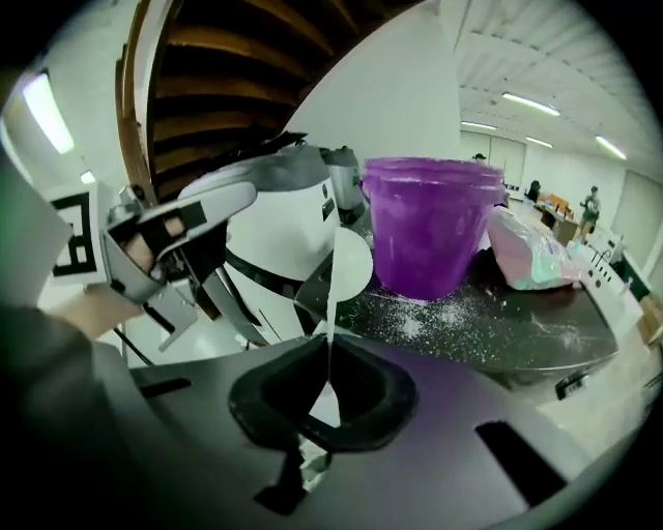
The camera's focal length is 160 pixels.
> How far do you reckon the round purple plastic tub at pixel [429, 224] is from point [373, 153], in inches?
Roughly 55.1 inches.
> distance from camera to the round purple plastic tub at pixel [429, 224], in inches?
Roughly 4.9 inches.
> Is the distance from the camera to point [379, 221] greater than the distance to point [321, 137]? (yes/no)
No.
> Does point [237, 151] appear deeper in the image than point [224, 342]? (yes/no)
No.
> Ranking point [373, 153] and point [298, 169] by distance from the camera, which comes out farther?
Point [373, 153].
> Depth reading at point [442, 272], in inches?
Roughly 6.0 inches.
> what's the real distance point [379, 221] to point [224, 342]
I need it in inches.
Roughly 69.4 inches.
